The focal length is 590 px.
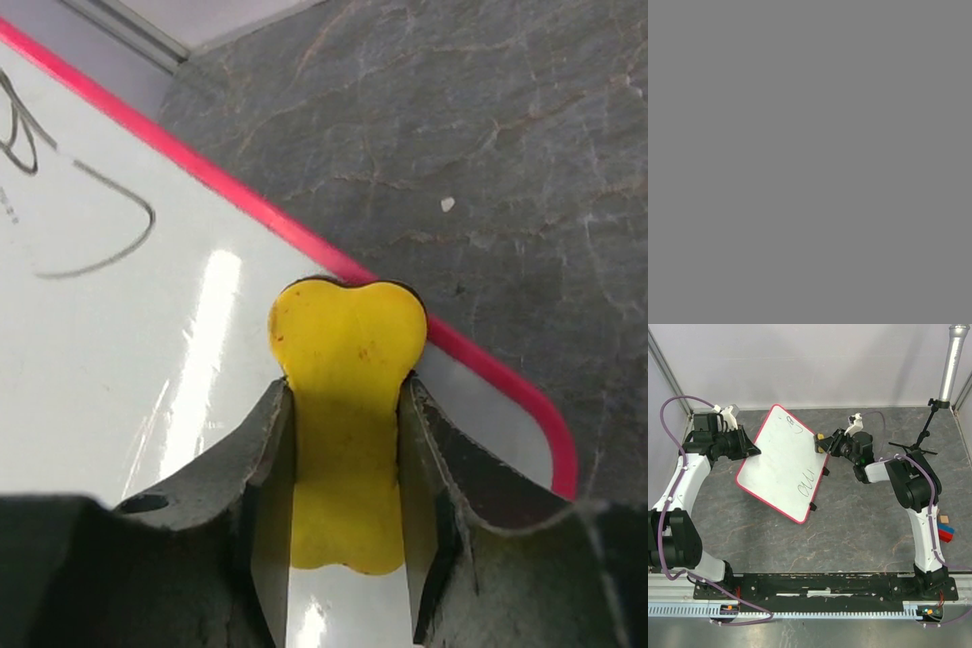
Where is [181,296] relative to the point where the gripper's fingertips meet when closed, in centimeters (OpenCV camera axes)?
(-4.6, -2.5, 1.6)

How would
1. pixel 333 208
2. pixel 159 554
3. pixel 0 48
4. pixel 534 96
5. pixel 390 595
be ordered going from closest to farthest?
pixel 159 554 → pixel 390 595 → pixel 0 48 → pixel 534 96 → pixel 333 208

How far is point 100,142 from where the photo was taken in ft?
0.57

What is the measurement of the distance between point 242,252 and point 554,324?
0.10 m

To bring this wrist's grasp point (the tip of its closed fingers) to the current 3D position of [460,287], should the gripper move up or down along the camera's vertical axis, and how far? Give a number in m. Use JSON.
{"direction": "up", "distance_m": 0.031}

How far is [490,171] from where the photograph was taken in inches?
9.01

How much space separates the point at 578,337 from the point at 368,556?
3.70 inches

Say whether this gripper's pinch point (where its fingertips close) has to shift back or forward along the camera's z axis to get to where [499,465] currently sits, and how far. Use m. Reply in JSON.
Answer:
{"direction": "back", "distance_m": 0.059}

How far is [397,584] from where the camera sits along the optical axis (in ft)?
0.51

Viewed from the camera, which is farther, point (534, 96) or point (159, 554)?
point (534, 96)

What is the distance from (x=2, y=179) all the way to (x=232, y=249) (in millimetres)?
79

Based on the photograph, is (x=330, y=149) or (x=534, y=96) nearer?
(x=534, y=96)

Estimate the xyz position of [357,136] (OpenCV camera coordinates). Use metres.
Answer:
(0.018, -0.100, 0.311)

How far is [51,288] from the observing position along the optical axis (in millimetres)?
178

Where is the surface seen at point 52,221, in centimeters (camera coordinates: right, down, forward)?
(-8.0, -3.1, 17.7)

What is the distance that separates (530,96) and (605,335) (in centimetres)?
10.9

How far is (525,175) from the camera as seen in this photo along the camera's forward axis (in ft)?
0.70

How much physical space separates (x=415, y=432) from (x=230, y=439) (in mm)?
33

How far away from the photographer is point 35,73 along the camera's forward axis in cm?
17.9

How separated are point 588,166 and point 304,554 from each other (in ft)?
0.51

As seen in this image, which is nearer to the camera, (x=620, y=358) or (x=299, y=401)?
(x=299, y=401)

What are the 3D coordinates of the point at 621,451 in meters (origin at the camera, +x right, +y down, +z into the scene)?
(0.082, 0.035, 0.156)

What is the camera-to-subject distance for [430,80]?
0.919 ft

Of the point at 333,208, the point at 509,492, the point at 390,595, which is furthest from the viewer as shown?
the point at 333,208

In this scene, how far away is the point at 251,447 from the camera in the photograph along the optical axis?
99mm

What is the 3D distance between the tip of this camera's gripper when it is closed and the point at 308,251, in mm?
38

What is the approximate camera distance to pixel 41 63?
17.8cm
